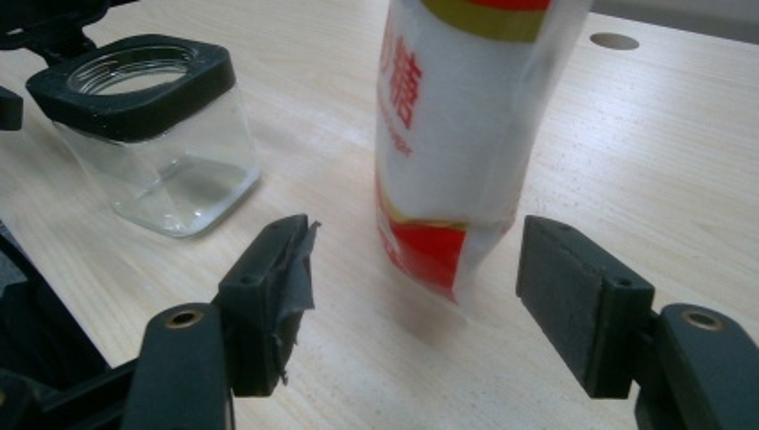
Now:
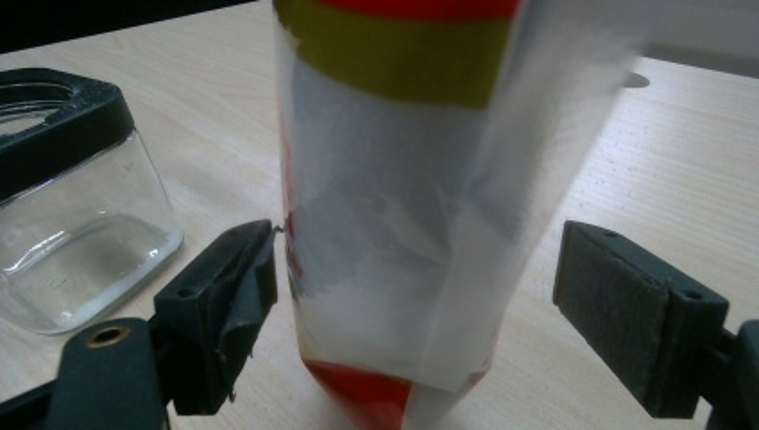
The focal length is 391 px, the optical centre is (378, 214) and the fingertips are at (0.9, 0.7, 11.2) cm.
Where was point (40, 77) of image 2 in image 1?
[160, 42]
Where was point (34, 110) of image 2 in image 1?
[157, 67]
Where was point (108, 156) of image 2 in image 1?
[221, 102]
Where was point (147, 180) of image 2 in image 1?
[240, 123]
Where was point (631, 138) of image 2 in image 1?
[618, 93]
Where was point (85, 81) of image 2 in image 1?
[197, 44]
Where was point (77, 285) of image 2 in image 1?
[186, 207]
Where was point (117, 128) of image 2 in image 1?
[226, 80]
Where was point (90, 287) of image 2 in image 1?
[196, 208]
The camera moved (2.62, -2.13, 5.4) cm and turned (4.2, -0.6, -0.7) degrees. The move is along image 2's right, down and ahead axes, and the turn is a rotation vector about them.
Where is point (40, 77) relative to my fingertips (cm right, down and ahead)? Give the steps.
Same point in image 1: (160, 42)
Lens distortion: small
Without the rotation = (160, 42) rotated by (-4.2, 0.6, 0.7) degrees = (173, 74)
Parallax in x = 173 − 40 = 133 px
Pixels from centre = 173 − 378 = -205 px
Depth = (focal length × move right − pixels from centre × move ahead) / parallax = (391 × 2.62 − (-205) × 5.4) / 133 = (1024.42 − (-1107)) / 133 = 2131.42 / 133 = 16.0 cm
Right of the camera ≈ -14.0 cm
Down from the camera ≈ -5.7 cm
From the fingertips = (right, down, depth) − fingertips = (-14.0, -5.7, 16.0) − (0.9, 0.7, 11.2) = (-14.9, -6.4, 4.8) cm
Between the fingers? no
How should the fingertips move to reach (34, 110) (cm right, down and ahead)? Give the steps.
Same point in image 1: (157, 67)
Lens distortion: small
Without the rotation = (157, 67) rotated by (-4.2, 0.6, 0.7) degrees = (169, 97)
Parallax in x = 169 − 34 = 135 px
Pixels from centre = 169 − 378 = -209 px
Depth = (focal length × move right − pixels from centre × move ahead) / parallax = (391 × 2.62 − (-209) × 5.4) / 135 = (1024.42 − (-1128.6)) / 135 = 2153.02 / 135 = 15.9 cm
Right of the camera ≈ -14.2 cm
Down from the camera ≈ -4.3 cm
From the fingertips = (right, down, depth) − fingertips = (-14.2, -4.3, 15.9) − (0.9, 0.7, 11.2) = (-15.1, -5.0, 4.7) cm
Between the fingers? no
